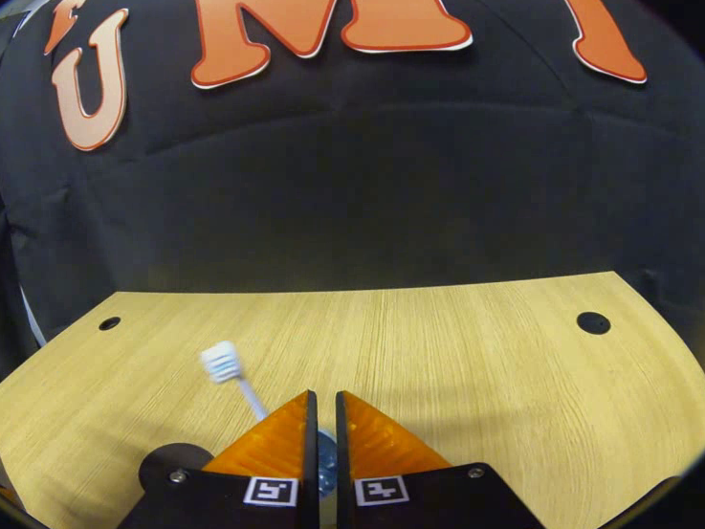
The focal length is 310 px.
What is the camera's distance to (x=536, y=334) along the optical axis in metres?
0.321

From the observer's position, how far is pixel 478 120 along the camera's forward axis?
0.296 meters

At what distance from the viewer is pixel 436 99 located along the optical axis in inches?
11.43

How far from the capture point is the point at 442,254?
0.415 meters

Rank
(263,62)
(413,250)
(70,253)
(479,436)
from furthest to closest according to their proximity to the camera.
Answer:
(70,253)
(413,250)
(263,62)
(479,436)

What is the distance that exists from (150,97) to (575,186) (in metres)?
0.601

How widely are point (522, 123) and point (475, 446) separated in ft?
1.243

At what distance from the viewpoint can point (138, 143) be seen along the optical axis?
35.5 centimetres

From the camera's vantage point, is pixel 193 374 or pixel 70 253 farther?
pixel 70 253

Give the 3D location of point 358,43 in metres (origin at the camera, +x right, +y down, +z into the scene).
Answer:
(0.015, -0.274, 0.256)

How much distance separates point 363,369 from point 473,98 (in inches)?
14.37

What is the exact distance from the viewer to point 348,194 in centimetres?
37.8

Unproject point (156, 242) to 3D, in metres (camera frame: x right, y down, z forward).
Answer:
(-0.347, -0.045, 0.468)

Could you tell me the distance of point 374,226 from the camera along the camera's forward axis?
402mm

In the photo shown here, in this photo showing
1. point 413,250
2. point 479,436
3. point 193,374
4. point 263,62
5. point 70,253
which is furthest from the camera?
point 70,253

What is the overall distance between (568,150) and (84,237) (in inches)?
34.28

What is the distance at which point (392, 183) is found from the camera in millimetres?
362

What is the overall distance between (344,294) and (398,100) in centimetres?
31.7

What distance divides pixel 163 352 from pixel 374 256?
1.141 ft

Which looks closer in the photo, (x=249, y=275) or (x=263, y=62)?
(x=263, y=62)

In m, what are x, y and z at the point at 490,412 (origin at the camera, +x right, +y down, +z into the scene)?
(0.131, 0.153, 0.234)

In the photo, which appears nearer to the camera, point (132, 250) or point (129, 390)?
point (129, 390)

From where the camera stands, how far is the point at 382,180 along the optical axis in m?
0.361
